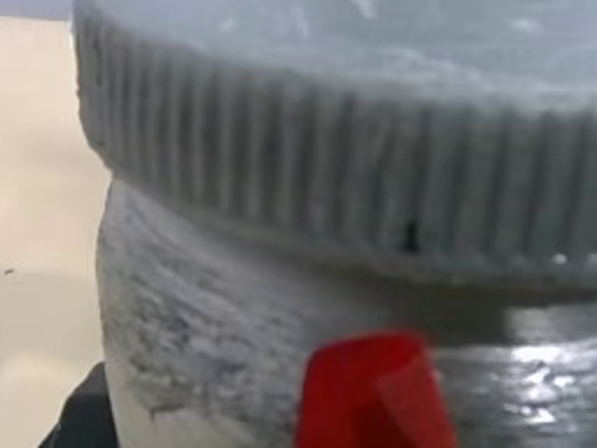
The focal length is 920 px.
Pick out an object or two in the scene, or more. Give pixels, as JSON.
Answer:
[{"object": "lid", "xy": [467, 78]}]

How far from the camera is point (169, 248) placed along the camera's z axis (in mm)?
58

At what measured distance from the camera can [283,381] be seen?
0.181 feet

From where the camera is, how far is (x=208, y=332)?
0.057 m

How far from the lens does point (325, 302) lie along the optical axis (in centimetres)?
5.4

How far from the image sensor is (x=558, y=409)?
0.054m

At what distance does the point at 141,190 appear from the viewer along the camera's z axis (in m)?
0.058
